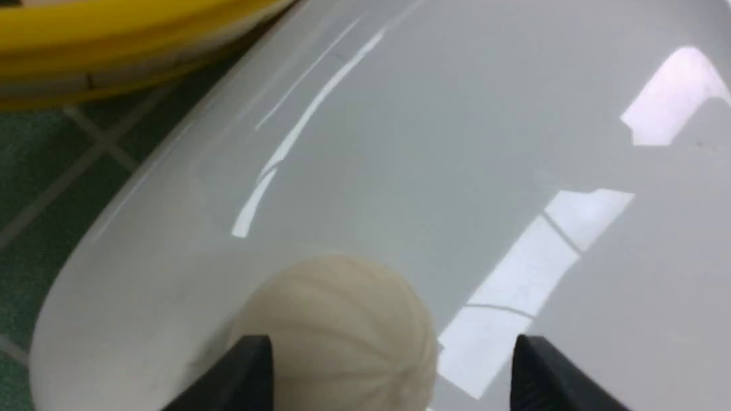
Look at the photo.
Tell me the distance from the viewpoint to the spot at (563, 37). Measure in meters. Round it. 0.16
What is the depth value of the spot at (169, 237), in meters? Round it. 0.12
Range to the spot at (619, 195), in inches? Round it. 7
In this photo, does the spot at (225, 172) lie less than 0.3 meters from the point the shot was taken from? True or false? True
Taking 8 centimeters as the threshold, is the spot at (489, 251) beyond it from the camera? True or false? True
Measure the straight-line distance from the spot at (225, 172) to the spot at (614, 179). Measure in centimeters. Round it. 11
